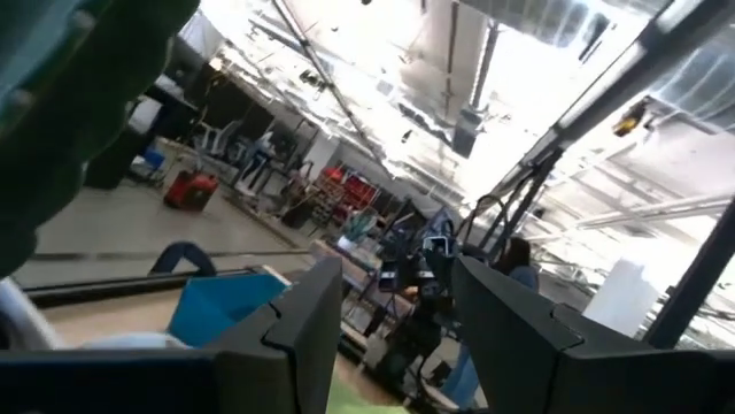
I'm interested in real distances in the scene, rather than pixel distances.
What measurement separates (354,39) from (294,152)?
1.599 m

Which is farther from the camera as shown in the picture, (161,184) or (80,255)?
(161,184)

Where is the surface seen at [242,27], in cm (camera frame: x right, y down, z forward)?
(-162.1, -233.5, 470.8)

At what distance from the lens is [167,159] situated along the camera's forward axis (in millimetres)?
4393

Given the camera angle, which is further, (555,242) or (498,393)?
(555,242)

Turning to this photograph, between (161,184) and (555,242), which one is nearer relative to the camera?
(161,184)

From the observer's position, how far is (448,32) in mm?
3164

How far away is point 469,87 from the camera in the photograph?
376.5 cm

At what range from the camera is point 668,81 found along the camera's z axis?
1789 millimetres

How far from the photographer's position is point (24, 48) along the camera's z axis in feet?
0.416

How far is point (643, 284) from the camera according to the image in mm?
3636

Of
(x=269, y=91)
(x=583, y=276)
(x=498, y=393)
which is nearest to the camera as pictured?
(x=498, y=393)

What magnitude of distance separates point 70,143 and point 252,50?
5.318 m

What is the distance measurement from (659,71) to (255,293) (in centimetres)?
181.9

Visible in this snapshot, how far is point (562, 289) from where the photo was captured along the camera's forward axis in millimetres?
4492

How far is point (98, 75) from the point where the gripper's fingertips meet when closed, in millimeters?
135

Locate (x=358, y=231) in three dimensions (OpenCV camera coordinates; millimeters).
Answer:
(-65, 123, 2162)

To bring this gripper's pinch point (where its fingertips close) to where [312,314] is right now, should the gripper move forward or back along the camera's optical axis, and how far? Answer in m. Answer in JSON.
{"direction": "back", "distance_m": 0.040}

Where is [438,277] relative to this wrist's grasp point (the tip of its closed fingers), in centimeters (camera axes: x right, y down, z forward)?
(10.8, 9.8, 53.8)

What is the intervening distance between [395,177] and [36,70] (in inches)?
191.12

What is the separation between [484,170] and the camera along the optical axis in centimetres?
482.3

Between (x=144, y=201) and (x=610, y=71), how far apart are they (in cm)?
380.7

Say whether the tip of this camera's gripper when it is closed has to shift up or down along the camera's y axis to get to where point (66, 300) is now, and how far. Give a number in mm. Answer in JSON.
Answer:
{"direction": "down", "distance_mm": 82}

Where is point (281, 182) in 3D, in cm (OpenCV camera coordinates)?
(-115.6, -36.9, 488.6)

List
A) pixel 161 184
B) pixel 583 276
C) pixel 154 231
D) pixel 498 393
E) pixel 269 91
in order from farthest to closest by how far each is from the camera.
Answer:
pixel 269 91
pixel 583 276
pixel 161 184
pixel 154 231
pixel 498 393

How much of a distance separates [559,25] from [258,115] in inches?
149.34

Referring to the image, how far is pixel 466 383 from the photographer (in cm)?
70.4
